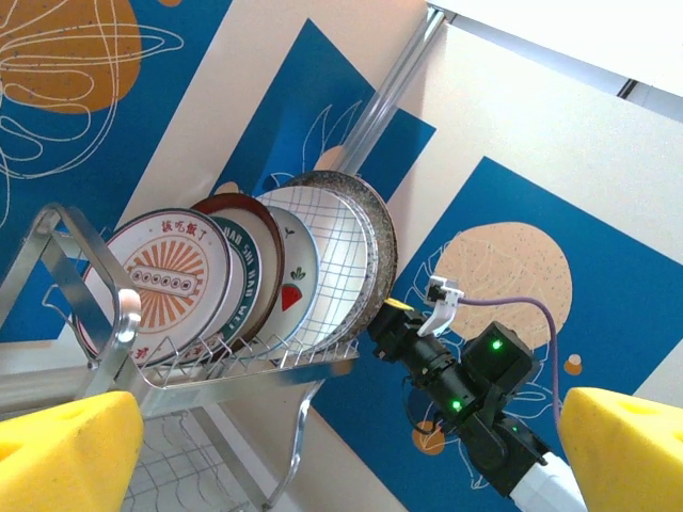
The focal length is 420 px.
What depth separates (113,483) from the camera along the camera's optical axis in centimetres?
8.5

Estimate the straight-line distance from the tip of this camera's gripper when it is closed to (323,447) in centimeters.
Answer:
85.5

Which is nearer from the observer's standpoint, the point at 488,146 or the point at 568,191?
the point at 568,191

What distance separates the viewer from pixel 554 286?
0.70 m

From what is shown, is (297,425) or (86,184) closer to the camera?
(86,184)

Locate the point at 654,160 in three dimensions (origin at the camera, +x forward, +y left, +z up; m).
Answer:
(0.656, -0.494, 0.150)

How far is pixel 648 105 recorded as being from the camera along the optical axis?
2.259 ft

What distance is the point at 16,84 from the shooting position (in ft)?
1.41

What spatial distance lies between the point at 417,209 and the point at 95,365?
631mm

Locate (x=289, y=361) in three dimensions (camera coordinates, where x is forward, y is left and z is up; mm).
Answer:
(504, 63, -127)

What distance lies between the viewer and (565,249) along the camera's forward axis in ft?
2.31

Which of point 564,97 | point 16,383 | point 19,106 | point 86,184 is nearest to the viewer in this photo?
point 19,106

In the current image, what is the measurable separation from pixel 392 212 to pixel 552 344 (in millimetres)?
379

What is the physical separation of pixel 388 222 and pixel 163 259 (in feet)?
0.95

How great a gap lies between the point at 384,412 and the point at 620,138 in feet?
2.09

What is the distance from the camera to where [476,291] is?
0.76 m

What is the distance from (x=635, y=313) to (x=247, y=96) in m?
0.69

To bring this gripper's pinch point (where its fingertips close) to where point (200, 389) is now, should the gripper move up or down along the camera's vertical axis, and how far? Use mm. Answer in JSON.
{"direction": "down", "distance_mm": 85}

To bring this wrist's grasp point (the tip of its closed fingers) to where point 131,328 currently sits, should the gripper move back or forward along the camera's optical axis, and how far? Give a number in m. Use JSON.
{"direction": "forward", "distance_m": 0.243}

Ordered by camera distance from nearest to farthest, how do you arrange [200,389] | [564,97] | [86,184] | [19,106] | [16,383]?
[200,389] → [19,106] → [86,184] → [16,383] → [564,97]

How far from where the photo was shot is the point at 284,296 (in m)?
0.52

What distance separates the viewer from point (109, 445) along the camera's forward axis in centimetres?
8.4

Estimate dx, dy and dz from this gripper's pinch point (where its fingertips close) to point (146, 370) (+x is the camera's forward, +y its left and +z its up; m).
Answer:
(0.300, 0.186, -0.074)

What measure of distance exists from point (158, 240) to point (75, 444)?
0.42 meters

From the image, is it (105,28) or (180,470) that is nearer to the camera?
(105,28)

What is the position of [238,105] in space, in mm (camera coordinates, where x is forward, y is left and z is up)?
(637, 158, 229)

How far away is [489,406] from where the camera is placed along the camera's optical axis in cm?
46.6
